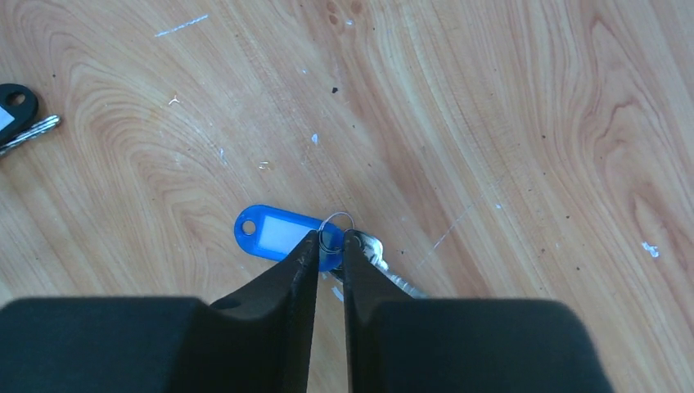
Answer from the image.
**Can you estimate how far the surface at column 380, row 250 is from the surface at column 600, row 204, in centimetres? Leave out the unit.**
10.8

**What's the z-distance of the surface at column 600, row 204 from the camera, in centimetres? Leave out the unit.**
16.6

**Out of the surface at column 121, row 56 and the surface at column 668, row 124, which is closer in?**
surface at column 121, row 56

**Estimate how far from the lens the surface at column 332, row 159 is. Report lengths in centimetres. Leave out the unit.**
15.3

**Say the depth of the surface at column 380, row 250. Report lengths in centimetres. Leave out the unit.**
15.7

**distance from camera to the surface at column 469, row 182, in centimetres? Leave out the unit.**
16.0

